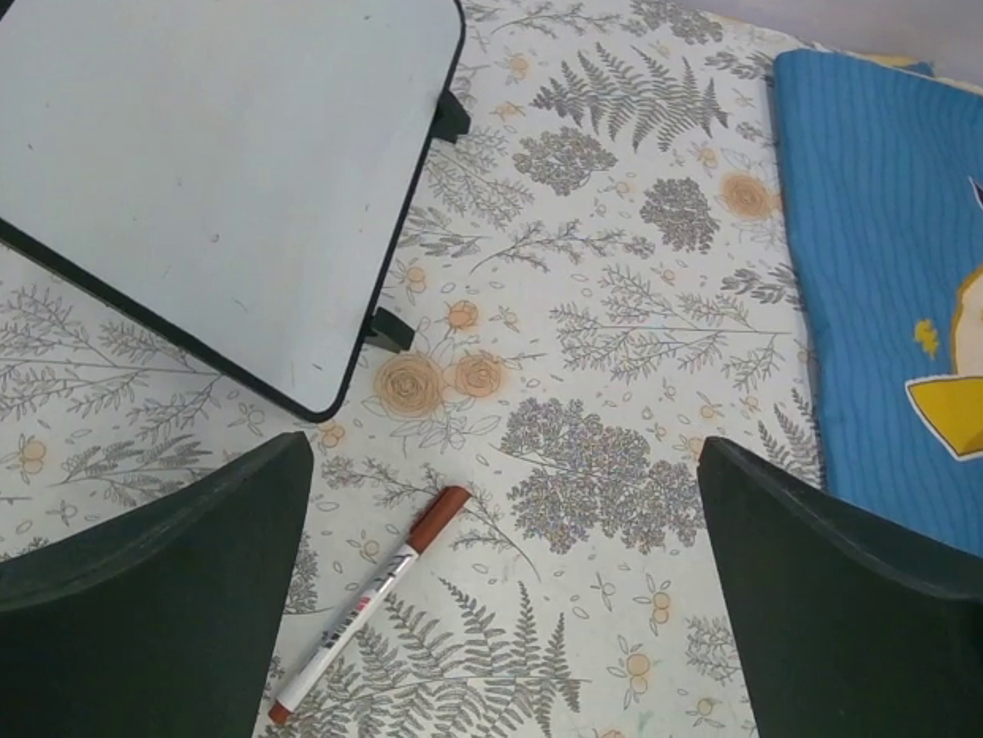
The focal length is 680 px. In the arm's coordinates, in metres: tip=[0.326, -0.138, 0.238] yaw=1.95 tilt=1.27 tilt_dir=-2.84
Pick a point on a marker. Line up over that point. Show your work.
Marker: at (442, 509)
Where the gripper would land: (418, 560)
Offset right in the image ≈ 0.012 m
Offset up in the image ≈ 0.027 m
Image right, in the arm's axes = (cos(yaw), sin(yaw)) = (cos(1.95), sin(1.95)) = (-0.370, 0.929)
Image up, in the arm's axes = (-sin(yaw), cos(yaw)) = (-0.929, -0.370)
Move = offset right × image right + offset up × image up = 0.012 × (-0.370, 0.929) + 0.027 × (-0.929, -0.370) = (-0.030, 0.001) m
Goal = tip + move = (0.326, -0.138) + (-0.030, 0.001) = (0.296, -0.137) m
Length of the move = √((-0.030)² + 0.001²) = 0.030 m
Lined up before moving (within 0.02 m)? 0.030 ≥ 0.02, so no
